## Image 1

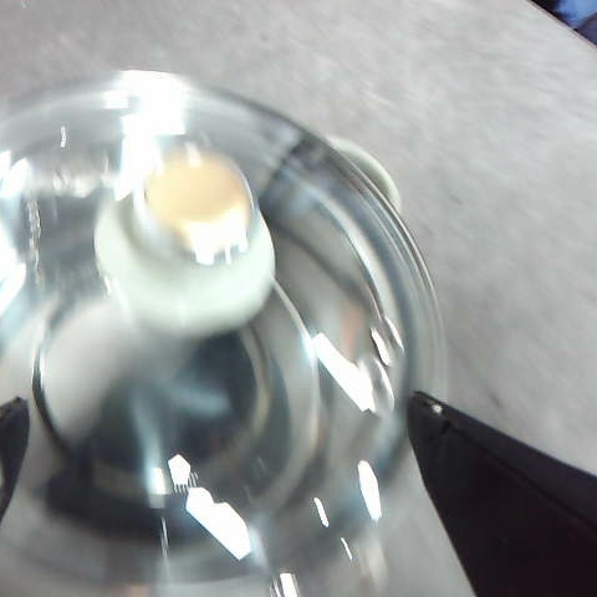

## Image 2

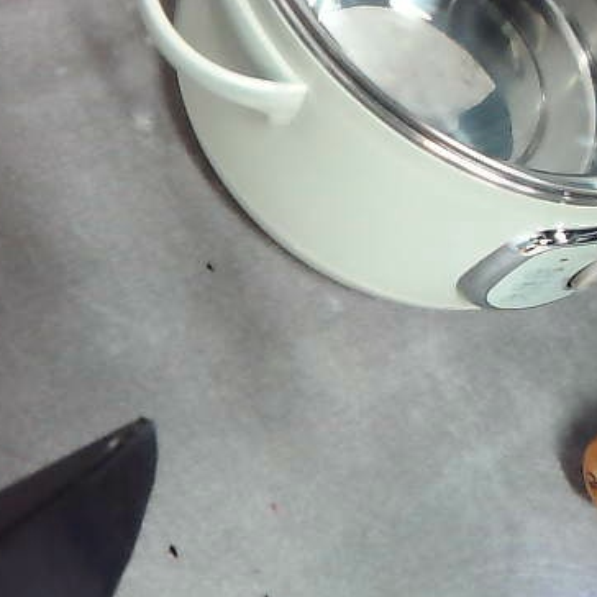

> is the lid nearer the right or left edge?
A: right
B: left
A
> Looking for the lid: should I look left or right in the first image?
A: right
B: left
B
